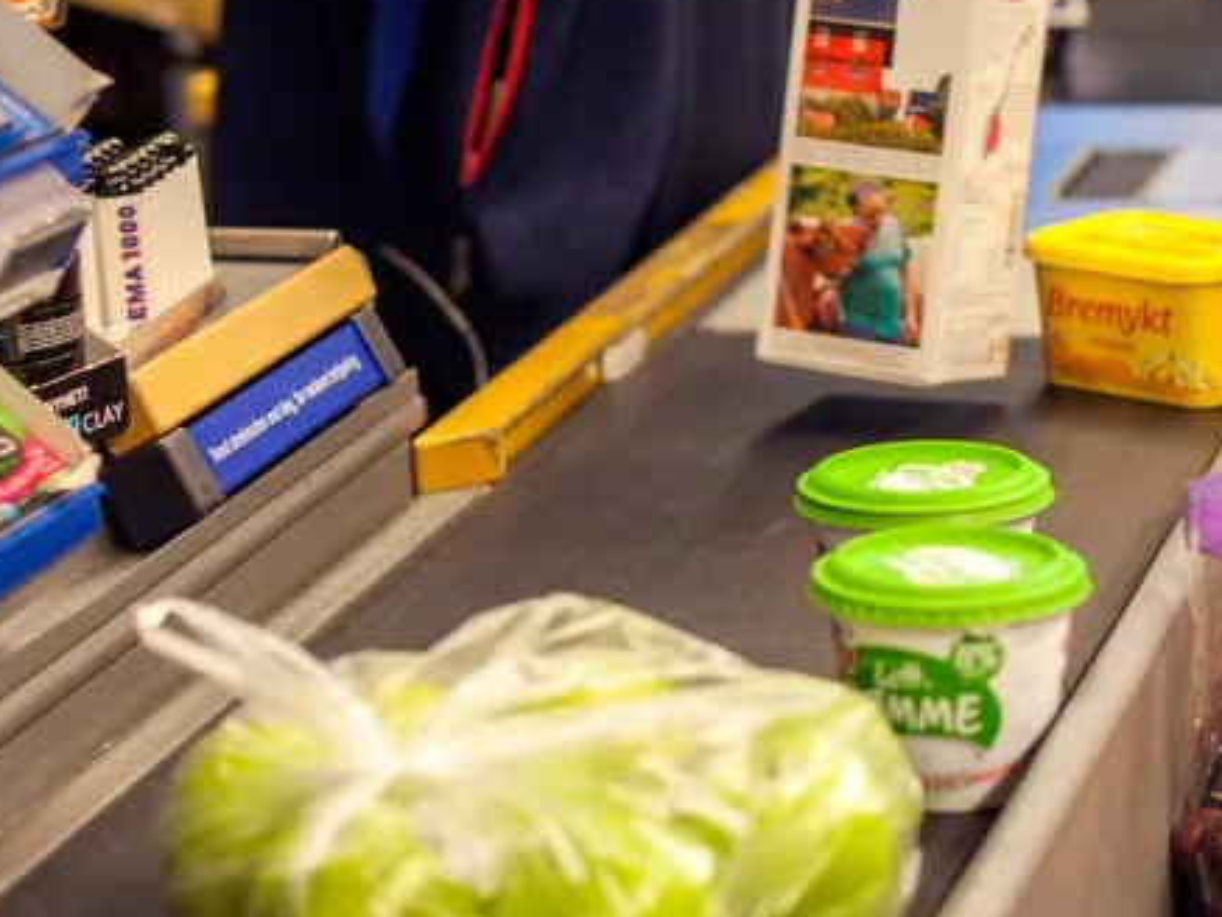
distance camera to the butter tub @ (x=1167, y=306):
223 cm
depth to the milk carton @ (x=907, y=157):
216 cm
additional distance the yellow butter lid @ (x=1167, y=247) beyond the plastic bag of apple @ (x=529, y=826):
71 cm
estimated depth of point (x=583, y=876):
154 cm
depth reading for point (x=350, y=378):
206 cm
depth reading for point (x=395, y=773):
157 cm
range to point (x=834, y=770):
161 cm
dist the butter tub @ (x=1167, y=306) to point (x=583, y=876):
75 cm
